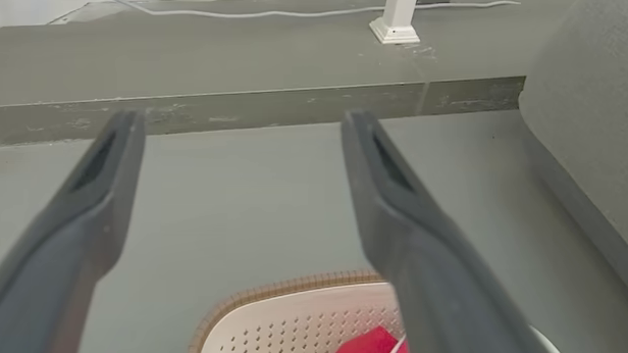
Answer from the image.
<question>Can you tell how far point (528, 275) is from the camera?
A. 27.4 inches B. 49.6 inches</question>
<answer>A</answer>
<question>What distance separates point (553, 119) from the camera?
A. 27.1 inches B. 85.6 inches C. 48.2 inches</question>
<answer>A</answer>
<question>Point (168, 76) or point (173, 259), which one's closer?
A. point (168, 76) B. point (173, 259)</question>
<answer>B</answer>
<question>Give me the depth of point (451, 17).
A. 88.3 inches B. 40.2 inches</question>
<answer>B</answer>
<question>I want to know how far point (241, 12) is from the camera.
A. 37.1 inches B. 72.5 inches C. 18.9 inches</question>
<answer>A</answer>
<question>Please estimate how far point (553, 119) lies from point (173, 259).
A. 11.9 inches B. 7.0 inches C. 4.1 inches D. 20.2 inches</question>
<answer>D</answer>
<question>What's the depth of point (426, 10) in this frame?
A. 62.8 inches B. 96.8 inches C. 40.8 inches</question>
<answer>C</answer>
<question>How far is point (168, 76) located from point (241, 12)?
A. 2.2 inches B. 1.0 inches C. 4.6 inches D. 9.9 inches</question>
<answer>D</answer>
